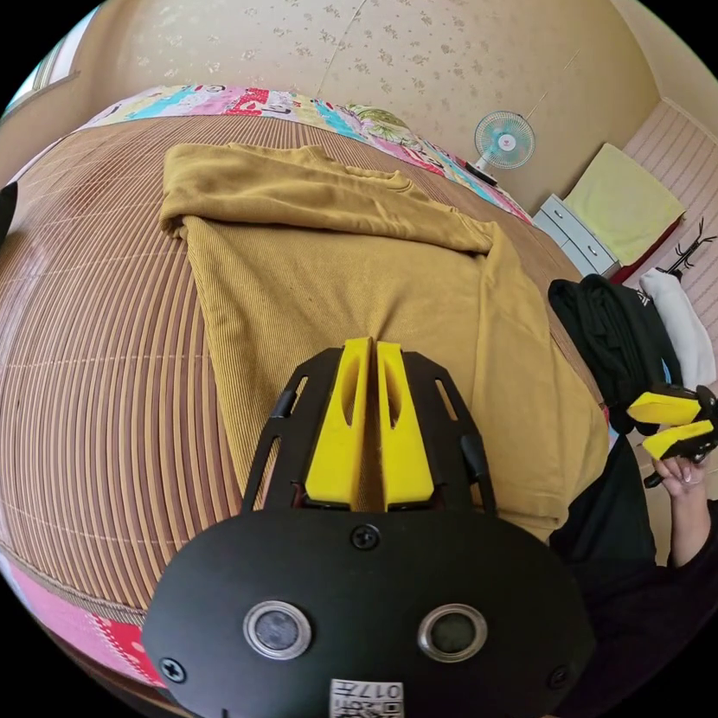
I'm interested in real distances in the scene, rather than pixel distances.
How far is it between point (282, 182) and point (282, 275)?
0.173 m

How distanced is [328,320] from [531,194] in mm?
2752

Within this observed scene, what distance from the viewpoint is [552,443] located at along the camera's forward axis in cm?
23.4

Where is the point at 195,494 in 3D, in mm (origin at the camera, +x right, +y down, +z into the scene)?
(-96, 78, 112)

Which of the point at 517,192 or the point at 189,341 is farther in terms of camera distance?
the point at 517,192

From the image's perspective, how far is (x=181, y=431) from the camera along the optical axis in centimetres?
12.5

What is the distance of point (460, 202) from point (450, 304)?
0.603m

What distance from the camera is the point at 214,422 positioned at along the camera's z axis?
5.41 inches

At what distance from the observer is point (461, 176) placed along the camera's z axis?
977 mm

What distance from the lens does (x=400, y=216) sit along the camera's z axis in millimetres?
340

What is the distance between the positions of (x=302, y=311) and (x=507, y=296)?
1.192 feet

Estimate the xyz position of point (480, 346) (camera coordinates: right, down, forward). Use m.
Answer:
(0.140, -0.014, 0.260)

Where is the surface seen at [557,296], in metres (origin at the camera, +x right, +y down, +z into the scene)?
(0.492, -0.152, 0.467)

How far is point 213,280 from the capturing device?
0.502 feet

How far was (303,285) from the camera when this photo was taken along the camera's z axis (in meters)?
0.209

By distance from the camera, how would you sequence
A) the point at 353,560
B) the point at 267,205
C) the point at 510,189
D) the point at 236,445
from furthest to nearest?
the point at 510,189, the point at 267,205, the point at 236,445, the point at 353,560

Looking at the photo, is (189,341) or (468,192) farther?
(468,192)

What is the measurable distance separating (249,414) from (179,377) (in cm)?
6.0

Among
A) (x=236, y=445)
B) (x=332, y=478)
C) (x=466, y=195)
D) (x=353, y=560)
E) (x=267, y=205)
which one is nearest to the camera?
(x=353, y=560)

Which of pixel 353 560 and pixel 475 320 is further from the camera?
pixel 475 320

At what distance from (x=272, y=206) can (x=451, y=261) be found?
27.4cm

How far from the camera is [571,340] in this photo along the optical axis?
17.33 inches

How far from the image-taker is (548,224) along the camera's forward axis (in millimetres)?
1738
